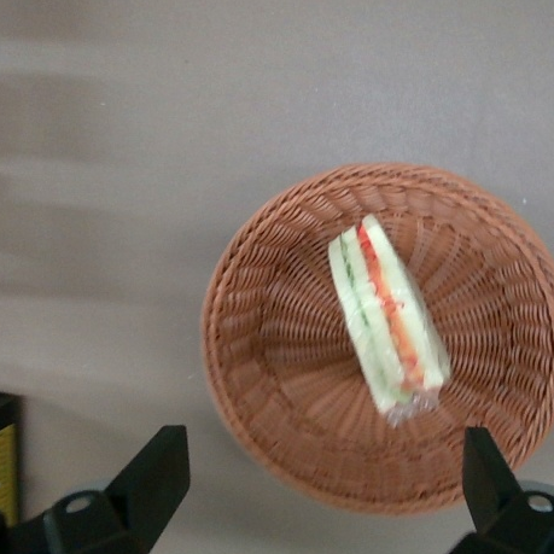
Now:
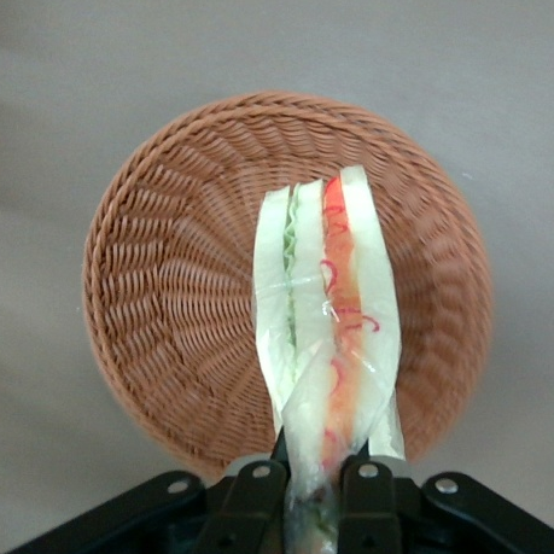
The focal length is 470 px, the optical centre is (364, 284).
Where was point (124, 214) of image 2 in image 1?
[230, 292]
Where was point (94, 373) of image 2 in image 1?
[213, 430]
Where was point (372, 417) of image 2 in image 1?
moved
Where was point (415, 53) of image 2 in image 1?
[460, 101]
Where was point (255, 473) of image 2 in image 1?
on the gripper
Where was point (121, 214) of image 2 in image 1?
[228, 292]
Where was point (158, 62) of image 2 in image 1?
[230, 149]
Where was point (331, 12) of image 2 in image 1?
[378, 79]
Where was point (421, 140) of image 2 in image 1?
[477, 177]
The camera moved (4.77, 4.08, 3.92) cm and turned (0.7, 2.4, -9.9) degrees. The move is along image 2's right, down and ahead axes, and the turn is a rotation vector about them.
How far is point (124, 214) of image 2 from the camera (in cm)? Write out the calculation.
Match in image 1: (230, 292)
Lens distortion: small
With the camera's turn undone = (230, 292) rotated by (-0.7, -2.4, 9.9) degrees = (209, 273)
Parallax in x = 209 - 124 = 85 px
Pixels from centre = 209 - 364 = -155 px
Depth = (focal length * move right - pixels from centre * move ahead) / parallax = (470 * 4.77 - (-155) * 3.92) / 85 = (2241.9 - (-607.6)) / 85 = 2849.5 / 85 = 33.5 cm
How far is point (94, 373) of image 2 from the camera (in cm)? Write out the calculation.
Match in image 1: (213, 430)
Lens distortion: small
With the camera's turn undone = (213, 430) rotated by (-0.7, -2.4, 9.9) degrees = (167, 408)
Parallax in x = 167 - 94 = 73 px
Pixels from centre = 167 - 364 = -197 px
Depth = (focal length * move right - pixels from centre * move ahead) / parallax = (470 * 4.77 - (-197) * 3.92) / 73 = (2241.9 - (-772.24)) / 73 = 3014.14 / 73 = 41.3 cm
